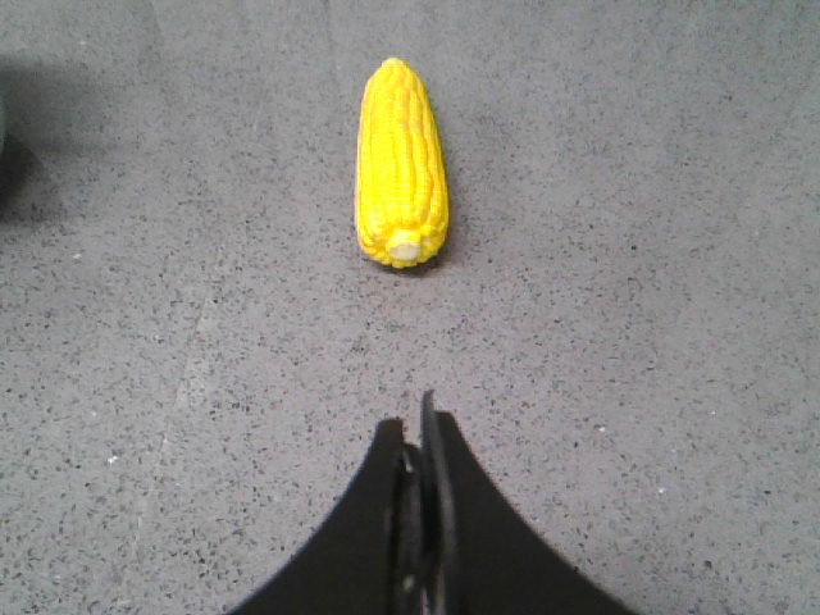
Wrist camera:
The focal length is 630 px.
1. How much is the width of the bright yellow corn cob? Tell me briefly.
Around 1.9in across.
